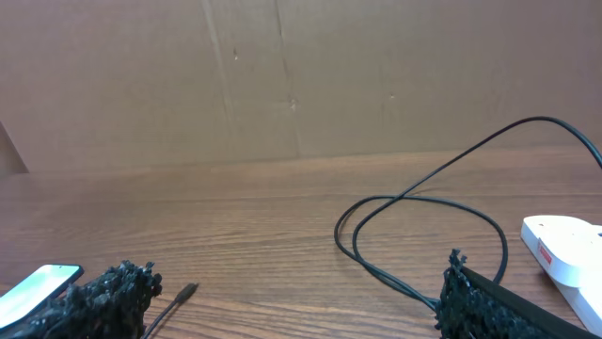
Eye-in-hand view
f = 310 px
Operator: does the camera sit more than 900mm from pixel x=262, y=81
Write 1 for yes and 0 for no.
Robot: 0
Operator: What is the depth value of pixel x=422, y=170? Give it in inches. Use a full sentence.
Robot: From where the picture was taken, pixel x=422, y=170 is about 20.9in away.
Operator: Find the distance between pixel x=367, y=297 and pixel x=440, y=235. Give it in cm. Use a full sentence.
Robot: In the real scene, pixel x=367, y=297 and pixel x=440, y=235 are separated by 13.2cm, point to point.
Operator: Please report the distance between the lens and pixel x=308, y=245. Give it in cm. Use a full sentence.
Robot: Pixel x=308, y=245 is at a depth of 40.1cm.
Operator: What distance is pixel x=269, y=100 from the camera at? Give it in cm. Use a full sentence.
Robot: The range from the camera to pixel x=269, y=100 is 63.1cm.
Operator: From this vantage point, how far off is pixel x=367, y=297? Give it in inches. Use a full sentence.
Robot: The z-distance from the camera to pixel x=367, y=297 is 12.3in.
